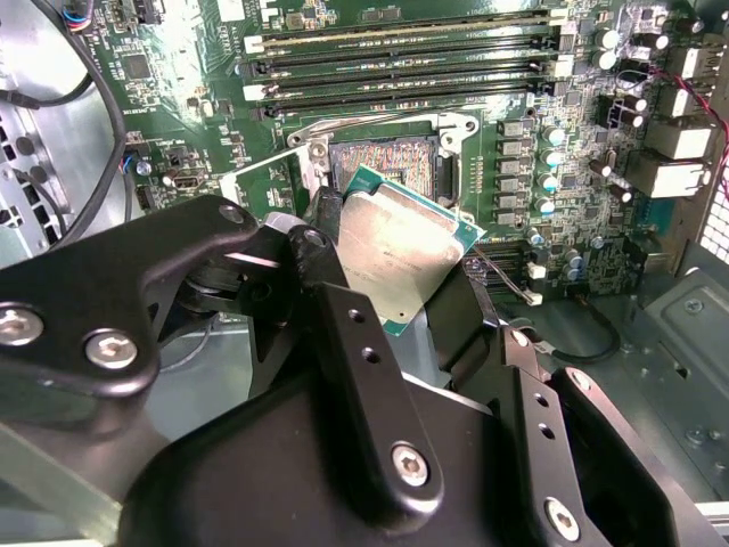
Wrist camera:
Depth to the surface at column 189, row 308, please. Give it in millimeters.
Around 110 mm.
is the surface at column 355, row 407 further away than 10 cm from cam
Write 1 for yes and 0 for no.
0
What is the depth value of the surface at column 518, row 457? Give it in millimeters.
Around 78 mm.
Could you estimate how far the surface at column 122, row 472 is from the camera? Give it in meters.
Around 0.058 m.
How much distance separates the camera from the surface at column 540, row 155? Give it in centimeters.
Around 24.9 cm.
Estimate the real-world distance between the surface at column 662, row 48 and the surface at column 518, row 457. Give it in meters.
Around 0.234 m.
